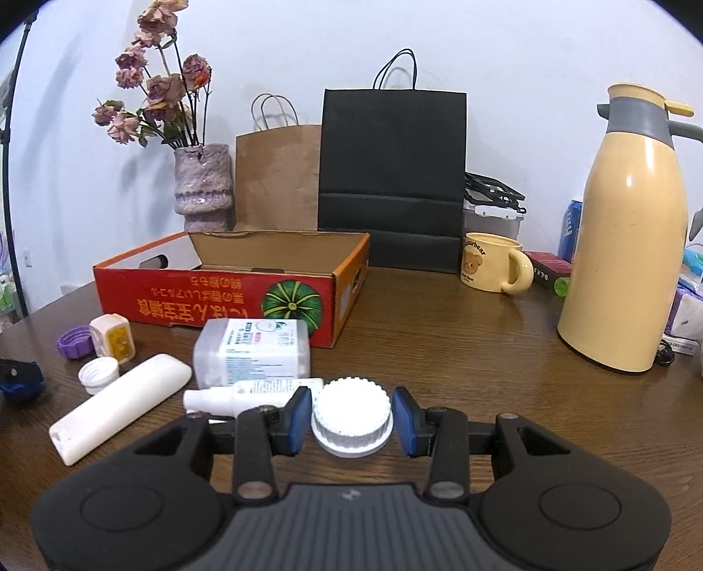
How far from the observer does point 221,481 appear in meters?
0.155

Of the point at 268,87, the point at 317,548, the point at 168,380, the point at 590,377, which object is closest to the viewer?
the point at 317,548

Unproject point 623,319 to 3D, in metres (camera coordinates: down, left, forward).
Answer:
(0.003, -0.275, 0.246)

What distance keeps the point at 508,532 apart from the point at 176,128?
77.0 cm

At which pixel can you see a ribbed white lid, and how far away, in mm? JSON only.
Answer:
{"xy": [351, 413], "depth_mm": 132}

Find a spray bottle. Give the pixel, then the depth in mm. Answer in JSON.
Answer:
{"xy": [246, 395], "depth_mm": 197}

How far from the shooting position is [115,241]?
2.695ft

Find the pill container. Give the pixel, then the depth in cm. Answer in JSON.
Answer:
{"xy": [252, 354], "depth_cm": 21.5}

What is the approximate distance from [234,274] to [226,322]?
0.189 feet

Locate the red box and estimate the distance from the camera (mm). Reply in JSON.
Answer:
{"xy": [220, 298], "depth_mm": 299}

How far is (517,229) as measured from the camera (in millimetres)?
513

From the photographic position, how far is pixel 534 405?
226 millimetres

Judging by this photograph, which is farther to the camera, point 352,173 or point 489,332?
point 352,173

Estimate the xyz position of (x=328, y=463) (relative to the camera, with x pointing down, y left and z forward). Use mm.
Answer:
(88, 14, 180)

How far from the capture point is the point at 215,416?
0.645 feet

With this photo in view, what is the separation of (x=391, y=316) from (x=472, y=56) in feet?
1.895

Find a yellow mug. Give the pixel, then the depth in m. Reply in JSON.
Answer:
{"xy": [492, 268], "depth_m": 0.456}

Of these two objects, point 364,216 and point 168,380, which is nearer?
point 168,380

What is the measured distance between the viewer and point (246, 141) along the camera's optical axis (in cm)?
60.2

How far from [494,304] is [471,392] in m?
0.221

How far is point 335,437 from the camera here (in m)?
0.125

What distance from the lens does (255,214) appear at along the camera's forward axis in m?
0.640
